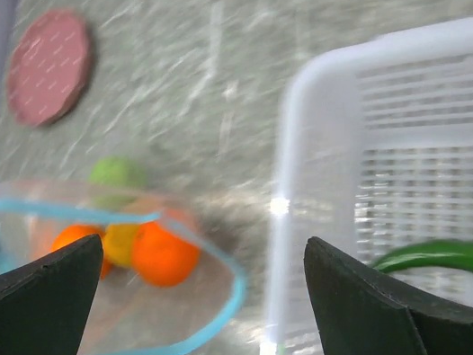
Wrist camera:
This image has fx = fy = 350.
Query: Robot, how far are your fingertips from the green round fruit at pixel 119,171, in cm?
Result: 28.9
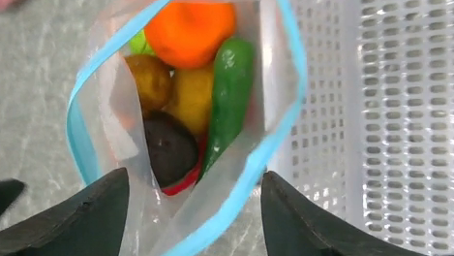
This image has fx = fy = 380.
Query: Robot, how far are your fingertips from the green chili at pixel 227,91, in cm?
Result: 16.6
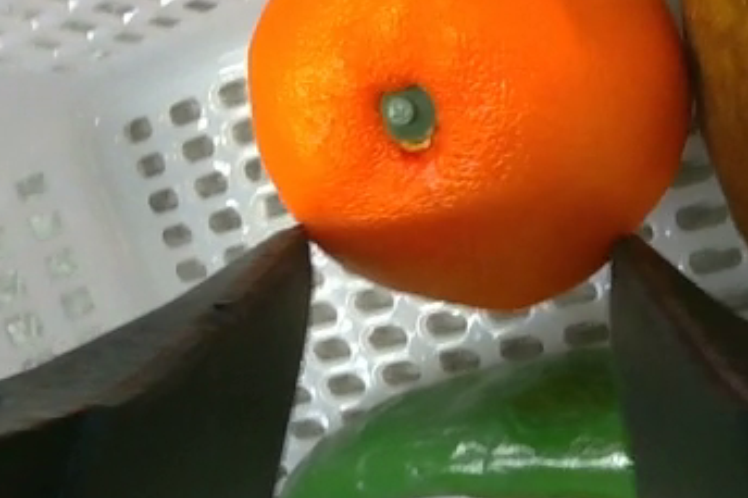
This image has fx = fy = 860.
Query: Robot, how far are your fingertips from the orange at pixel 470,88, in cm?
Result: 3.7
